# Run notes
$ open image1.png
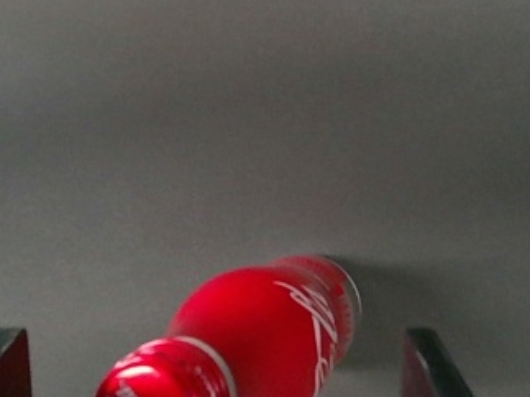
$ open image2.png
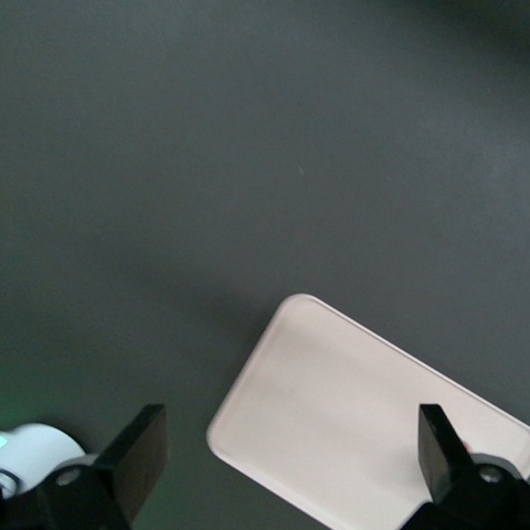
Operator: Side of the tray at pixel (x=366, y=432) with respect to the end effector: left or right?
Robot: right
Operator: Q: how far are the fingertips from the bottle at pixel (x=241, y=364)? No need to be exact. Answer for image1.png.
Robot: 0.01 metres
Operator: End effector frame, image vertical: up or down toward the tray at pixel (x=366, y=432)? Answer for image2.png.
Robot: down
